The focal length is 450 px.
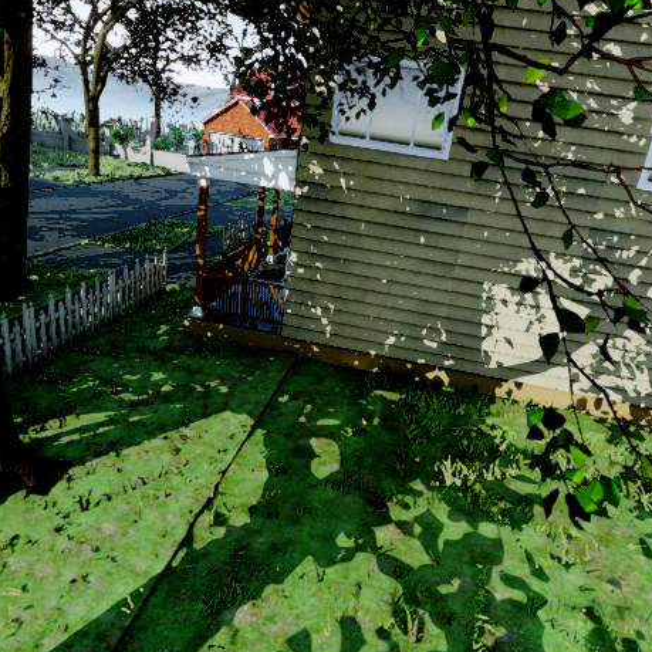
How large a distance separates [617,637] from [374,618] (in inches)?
93.0

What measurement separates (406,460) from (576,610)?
2519 mm

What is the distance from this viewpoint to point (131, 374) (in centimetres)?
797

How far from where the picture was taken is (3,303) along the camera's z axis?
1018cm

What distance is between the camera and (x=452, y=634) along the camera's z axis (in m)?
4.51

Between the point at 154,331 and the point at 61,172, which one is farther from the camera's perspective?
the point at 61,172

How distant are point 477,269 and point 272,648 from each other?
234 inches

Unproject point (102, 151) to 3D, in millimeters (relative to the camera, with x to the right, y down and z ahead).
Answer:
(-16686, -13299, 34512)

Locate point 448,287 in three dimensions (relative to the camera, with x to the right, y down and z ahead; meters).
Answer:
(2.19, -0.70, 7.91)

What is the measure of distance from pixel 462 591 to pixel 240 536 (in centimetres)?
240

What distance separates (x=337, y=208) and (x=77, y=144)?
1376 inches

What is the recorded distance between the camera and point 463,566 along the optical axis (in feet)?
17.0

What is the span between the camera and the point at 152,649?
4231mm

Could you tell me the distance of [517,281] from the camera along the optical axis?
761 cm

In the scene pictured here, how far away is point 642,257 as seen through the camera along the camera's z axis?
7013mm

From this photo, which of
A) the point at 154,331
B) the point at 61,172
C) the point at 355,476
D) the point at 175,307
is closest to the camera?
the point at 355,476

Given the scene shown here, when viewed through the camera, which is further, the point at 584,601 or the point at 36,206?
the point at 36,206

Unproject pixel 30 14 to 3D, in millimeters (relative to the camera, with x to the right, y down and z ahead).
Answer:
(-5877, -6239, 8973)

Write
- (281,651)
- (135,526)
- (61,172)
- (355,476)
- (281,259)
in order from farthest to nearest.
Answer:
1. (61,172)
2. (281,259)
3. (355,476)
4. (135,526)
5. (281,651)

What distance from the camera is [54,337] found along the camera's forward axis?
27.3 ft

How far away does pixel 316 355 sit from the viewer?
9.02 metres

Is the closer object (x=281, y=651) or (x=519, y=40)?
(x=281, y=651)

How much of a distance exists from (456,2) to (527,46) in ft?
4.13
